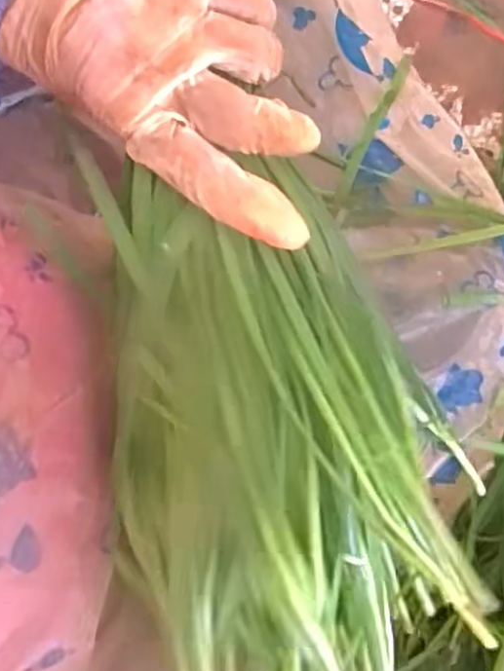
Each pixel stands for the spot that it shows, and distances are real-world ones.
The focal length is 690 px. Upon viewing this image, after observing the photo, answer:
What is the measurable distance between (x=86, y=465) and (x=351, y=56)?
0.288 m

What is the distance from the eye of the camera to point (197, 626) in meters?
0.292

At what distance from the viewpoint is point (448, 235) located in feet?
1.309

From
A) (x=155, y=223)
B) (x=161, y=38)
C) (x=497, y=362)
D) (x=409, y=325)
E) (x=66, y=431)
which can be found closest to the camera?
(x=161, y=38)

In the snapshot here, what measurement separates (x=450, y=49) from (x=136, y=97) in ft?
1.368

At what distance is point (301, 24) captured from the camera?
16.36 inches

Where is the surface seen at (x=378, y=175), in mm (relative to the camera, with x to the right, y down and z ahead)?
(80, -102, 424)

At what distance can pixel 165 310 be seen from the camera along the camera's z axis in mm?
273

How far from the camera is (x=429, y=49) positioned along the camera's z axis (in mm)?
567

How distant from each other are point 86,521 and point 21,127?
202 mm

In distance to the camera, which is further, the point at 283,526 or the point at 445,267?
the point at 445,267

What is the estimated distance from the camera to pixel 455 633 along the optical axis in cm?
61.7

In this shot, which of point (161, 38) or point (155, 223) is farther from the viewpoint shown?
point (155, 223)

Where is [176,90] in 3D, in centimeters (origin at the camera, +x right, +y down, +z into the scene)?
(-2.8, -9.0, 24.6)

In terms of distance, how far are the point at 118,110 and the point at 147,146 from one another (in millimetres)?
16

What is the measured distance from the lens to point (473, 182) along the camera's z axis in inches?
16.87

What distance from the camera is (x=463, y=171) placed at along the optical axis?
0.430 m

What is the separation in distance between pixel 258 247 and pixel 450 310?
0.500ft

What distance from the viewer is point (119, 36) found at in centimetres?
23.9

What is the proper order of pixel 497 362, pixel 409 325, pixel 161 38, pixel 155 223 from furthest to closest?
pixel 497 362 → pixel 409 325 → pixel 155 223 → pixel 161 38

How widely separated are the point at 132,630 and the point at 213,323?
5.95 inches

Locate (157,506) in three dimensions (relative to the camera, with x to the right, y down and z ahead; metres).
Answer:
(-0.037, 0.067, 0.302)
